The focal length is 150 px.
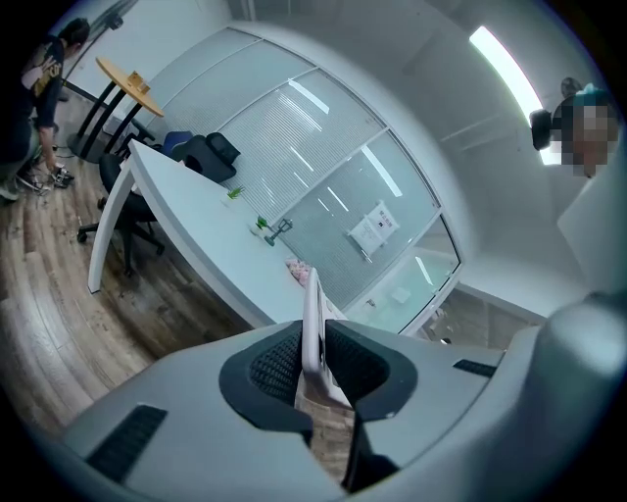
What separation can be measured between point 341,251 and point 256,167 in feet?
3.770

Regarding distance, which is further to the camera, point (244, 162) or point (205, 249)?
point (244, 162)

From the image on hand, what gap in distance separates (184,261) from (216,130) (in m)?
1.347

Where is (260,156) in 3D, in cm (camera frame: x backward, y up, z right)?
(-120.9, 89.0, -49.8)

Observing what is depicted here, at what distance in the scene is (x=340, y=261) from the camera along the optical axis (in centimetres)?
145.6

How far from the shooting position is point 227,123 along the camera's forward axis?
43.50 inches

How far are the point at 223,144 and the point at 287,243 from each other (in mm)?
1098

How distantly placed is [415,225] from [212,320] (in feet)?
7.268

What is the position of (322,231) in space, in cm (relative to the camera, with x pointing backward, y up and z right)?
(-139.5, 18.3, 9.1)

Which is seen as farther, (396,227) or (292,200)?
(396,227)

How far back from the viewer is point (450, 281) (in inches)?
66.86

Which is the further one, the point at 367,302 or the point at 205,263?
the point at 367,302

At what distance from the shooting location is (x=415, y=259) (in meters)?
1.879

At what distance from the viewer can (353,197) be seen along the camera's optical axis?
137.7 cm

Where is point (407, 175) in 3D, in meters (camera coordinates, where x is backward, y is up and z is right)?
(-1.405, 0.863, 1.062)

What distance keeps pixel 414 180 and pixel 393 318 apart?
6.111 feet

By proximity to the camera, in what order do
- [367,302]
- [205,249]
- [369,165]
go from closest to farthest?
[205,249] < [369,165] < [367,302]

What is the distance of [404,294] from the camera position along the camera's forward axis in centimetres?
201.7

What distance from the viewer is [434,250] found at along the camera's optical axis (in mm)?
1733

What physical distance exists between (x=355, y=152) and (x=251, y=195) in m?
1.103

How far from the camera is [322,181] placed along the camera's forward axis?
132.4 cm

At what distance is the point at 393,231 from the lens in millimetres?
1467

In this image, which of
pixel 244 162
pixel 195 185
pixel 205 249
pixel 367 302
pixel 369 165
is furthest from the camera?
pixel 367 302
